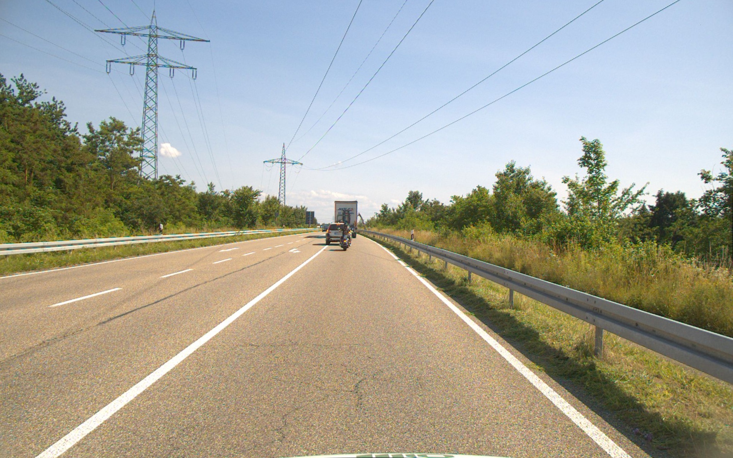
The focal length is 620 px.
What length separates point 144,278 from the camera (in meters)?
16.2

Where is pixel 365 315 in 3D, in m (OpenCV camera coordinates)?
(-0.12, 1.41, 10.08)

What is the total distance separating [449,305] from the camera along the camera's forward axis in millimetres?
11415

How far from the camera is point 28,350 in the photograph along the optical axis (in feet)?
23.5

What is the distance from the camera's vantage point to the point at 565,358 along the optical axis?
6782mm

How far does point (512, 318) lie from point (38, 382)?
21.2 feet

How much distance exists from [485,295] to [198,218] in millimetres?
51564

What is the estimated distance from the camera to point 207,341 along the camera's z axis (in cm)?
779

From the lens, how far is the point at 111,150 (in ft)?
151

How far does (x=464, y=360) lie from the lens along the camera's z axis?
6.91 meters

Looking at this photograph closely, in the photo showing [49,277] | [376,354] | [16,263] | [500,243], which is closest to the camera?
[376,354]

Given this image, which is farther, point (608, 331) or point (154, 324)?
point (154, 324)

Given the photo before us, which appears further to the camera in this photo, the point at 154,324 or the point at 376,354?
the point at 154,324

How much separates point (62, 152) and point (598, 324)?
132 ft

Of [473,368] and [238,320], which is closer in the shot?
[473,368]

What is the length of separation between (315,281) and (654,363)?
10.3 meters

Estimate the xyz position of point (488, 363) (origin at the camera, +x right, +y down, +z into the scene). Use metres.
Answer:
(1.26, 1.44, 6.71)

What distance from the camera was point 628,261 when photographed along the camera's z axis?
1563cm

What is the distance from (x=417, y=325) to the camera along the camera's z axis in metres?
9.08

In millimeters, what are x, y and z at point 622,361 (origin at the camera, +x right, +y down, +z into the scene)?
(2637, 1372, 6514)

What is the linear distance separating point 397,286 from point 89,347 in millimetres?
8302

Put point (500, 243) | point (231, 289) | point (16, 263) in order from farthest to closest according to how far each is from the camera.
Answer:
1. point (500, 243)
2. point (16, 263)
3. point (231, 289)

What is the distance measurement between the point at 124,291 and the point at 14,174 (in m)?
28.4
